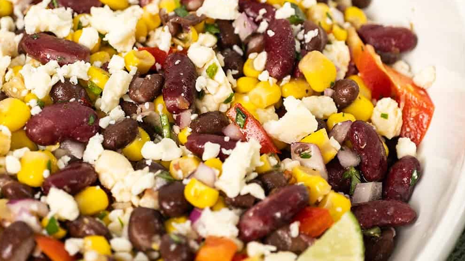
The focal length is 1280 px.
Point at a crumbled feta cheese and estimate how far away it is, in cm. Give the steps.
Position in the image: (292, 122)
Opposite edges: (270, 136), (327, 98)
Apparent size = sqrt((327 - 270)^2 + (136 - 98)^2) = 69 px
Actual size: about 1.6 cm
Depth = focal length * actual size / apparent size = 1280 * 1.6 / 69 = 29.7 cm
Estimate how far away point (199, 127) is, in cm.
29.0
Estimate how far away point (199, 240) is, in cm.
27.2
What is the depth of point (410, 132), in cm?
30.7
